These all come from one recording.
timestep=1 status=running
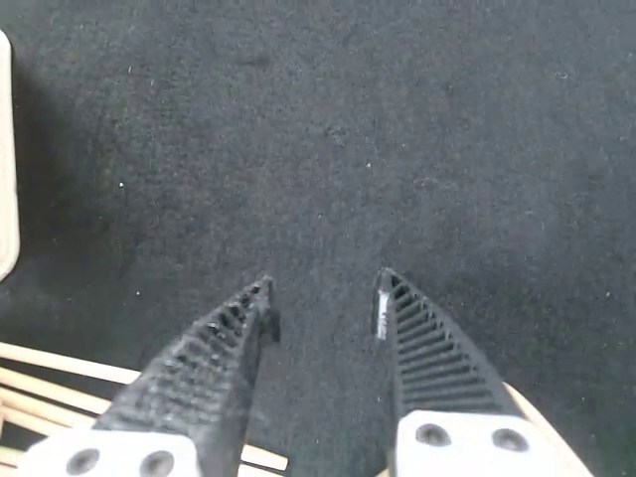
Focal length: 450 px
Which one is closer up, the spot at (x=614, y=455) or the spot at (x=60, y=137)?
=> the spot at (x=614, y=455)
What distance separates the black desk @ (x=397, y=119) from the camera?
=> about 8.6 inches
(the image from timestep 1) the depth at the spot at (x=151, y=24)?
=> about 9.3 inches
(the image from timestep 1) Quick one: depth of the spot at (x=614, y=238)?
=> about 7.9 inches
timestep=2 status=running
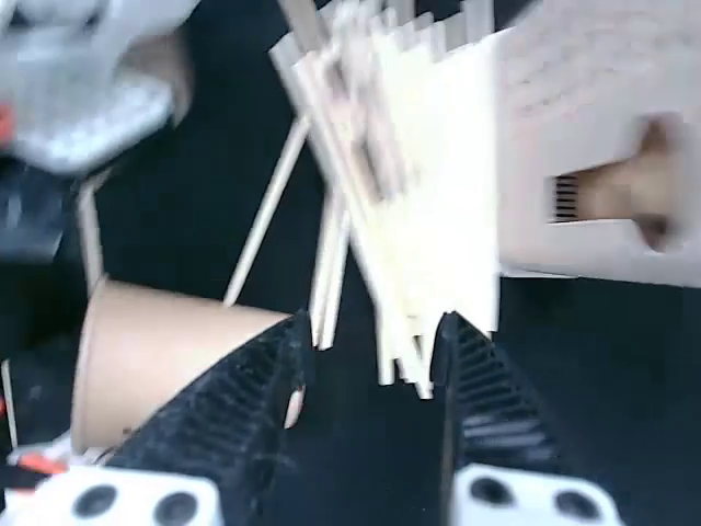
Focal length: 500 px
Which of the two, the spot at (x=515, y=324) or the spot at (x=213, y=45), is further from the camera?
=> the spot at (x=515, y=324)
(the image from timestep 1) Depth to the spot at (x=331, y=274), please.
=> about 8.0 inches
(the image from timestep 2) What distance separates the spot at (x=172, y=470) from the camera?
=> about 3.2 inches
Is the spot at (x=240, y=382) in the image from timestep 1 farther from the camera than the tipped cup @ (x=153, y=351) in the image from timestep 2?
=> no
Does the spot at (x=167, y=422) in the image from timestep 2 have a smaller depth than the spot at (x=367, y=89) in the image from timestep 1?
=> yes
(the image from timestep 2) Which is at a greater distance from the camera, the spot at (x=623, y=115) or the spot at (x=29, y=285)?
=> the spot at (x=29, y=285)
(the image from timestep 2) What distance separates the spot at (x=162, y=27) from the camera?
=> about 8.5 inches
